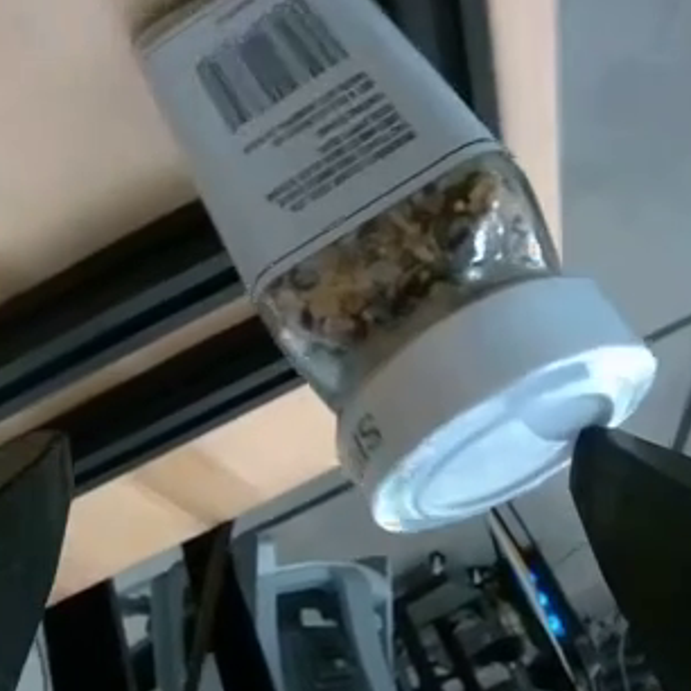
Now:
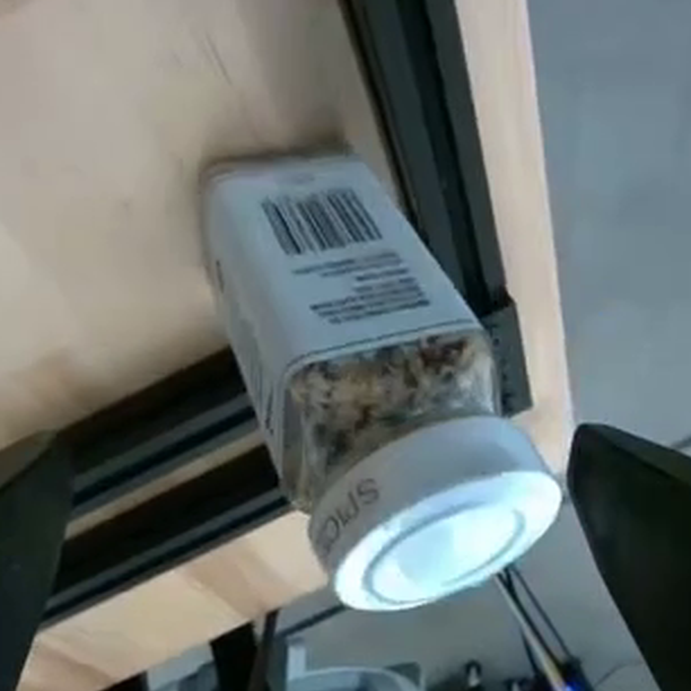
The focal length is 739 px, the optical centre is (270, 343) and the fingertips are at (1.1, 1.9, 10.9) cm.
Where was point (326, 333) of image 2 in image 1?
[290, 227]
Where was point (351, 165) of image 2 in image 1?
out of view
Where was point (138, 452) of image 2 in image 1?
[64, 342]
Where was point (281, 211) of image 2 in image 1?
[220, 68]
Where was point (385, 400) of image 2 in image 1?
[378, 297]
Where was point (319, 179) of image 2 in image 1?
out of view
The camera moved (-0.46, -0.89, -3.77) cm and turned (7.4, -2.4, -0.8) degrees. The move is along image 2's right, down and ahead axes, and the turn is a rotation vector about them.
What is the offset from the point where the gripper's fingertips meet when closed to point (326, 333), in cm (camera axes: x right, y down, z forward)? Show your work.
Same point in image 1: (290, 227)
Lens distortion: small
Corrected for the turn = (290, 227) rotated by (-7.4, 2.4, 0.8) degrees = (322, 324)
Parallax in y = 324 - 333 = -9 px, too small to triangulate
Depth ≈ 14.9 cm
Right of the camera = (x - centre x) · depth / focal length = (326 - 270) · 14.9 / 739 = 1.1 cm
Down from the camera = (y - centre y) · depth / focal length = (333 - 343) · 14.9 / 739 = -0.2 cm
From the fingertips = (right, down, depth) - fingertips = (1.1, -0.2, 14.9) - (1.1, 1.9, 10.9) = (0.0, -2.1, 4.0) cm
Between the fingers? no
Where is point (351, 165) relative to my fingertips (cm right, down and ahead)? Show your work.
Same point in image 1: out of view, so can't triangulate
Depth ≈ 18.5 cm
Right of the camera = (x - centre x) · depth / focal length = (351 - 270) · 18.5 / 739 = 2.0 cm
Down from the camera = (y - centre y) · depth / focal length = (165 - 343) · 18.5 / 739 = -4.5 cm
From the fingertips = (right, down, depth) - fingertips = (2.0, -4.5, 18.5) - (1.1, 1.9, 10.9) = (0.9, -6.4, 7.6) cm
Between the fingers? no
